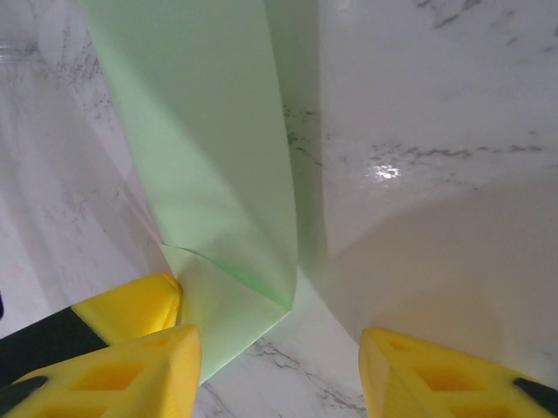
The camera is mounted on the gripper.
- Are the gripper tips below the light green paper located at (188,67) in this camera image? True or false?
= True
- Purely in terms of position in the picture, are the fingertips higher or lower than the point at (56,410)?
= Higher
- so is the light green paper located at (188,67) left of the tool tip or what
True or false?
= True
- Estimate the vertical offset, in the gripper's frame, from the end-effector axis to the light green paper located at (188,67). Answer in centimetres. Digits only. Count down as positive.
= -6.8
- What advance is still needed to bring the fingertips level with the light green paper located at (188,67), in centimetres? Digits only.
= 5.0
